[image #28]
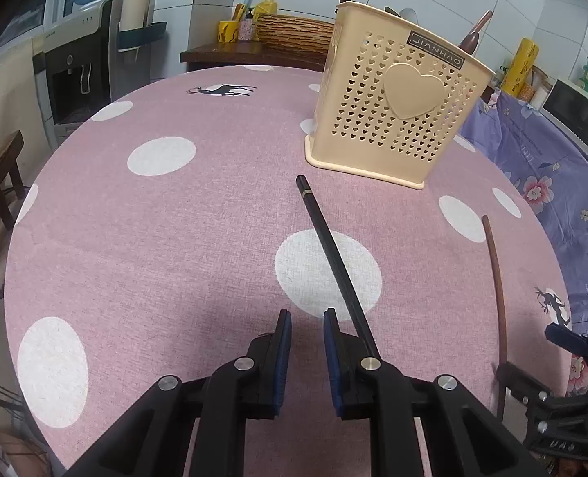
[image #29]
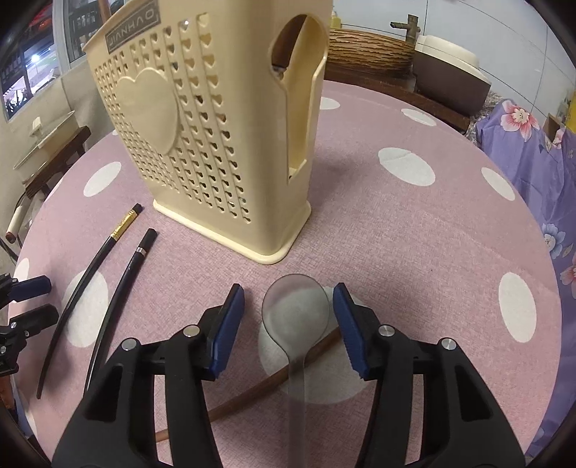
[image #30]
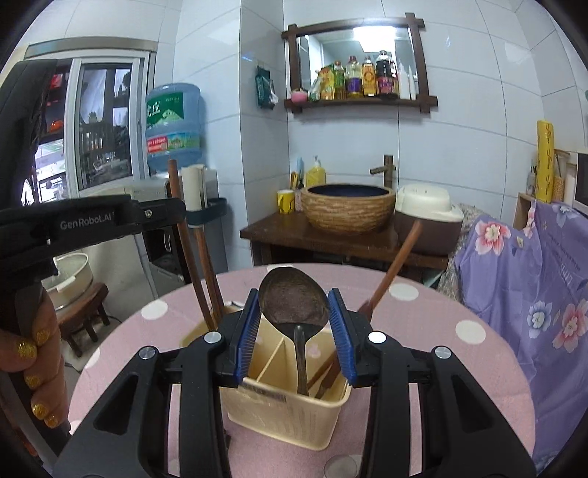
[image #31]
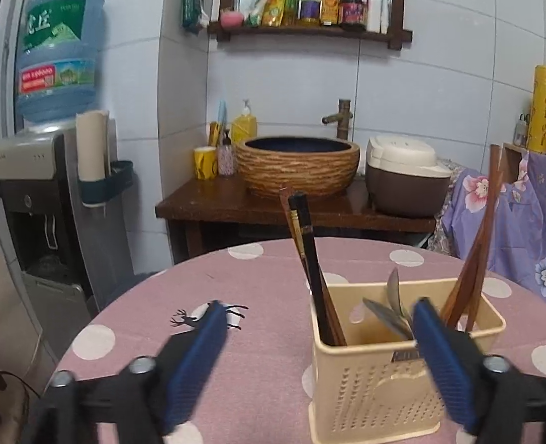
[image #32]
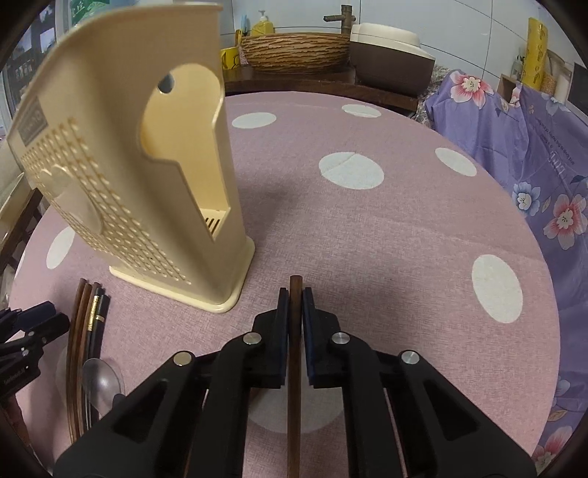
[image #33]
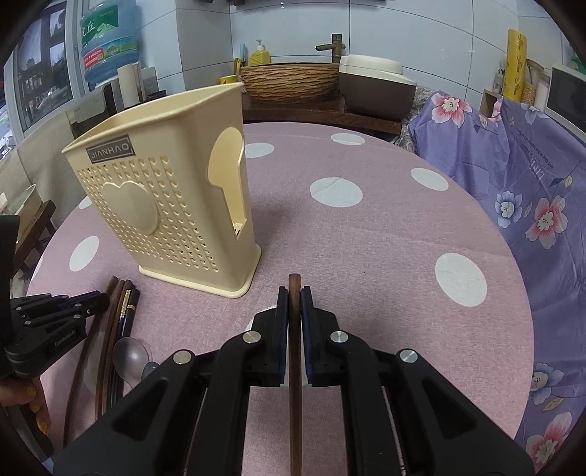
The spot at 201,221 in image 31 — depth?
About 0.878 meters.
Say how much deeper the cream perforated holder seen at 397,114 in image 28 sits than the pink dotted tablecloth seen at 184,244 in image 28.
About 0.029 meters.
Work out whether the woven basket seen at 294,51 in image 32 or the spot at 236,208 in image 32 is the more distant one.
The woven basket seen at 294,51 in image 32.
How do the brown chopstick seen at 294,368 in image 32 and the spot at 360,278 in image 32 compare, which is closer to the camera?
The brown chopstick seen at 294,368 in image 32.
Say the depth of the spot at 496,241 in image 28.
About 0.222 meters.
